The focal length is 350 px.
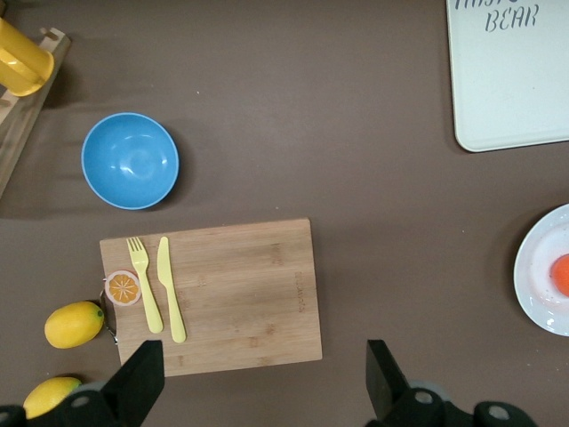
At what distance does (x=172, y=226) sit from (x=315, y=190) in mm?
232

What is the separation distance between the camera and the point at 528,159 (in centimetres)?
55.2

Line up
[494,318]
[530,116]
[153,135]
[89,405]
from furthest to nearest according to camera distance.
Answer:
[494,318]
[530,116]
[153,135]
[89,405]

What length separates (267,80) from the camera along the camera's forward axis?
0.524m

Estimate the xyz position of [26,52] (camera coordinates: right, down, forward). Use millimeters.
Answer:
(-322, -203, 423)

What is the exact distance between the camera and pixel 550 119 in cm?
54.3

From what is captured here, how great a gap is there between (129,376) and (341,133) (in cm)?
47.9

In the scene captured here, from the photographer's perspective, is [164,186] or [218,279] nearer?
[164,186]

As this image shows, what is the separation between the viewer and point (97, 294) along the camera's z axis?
1.815 ft

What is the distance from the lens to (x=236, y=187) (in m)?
0.542

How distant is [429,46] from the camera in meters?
0.526

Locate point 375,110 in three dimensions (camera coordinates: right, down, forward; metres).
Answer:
(0.137, -0.166, 0.535)

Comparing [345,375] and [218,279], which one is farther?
[345,375]

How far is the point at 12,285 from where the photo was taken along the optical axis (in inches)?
21.54

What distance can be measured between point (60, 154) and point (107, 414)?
1.788ft

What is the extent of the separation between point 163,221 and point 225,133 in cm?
16.9

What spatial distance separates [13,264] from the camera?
0.543 metres

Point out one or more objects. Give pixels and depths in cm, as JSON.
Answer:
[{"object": "plate", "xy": [537, 277], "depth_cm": 57.0}, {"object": "wooden cutting board", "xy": [240, 285], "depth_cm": 54.9}]
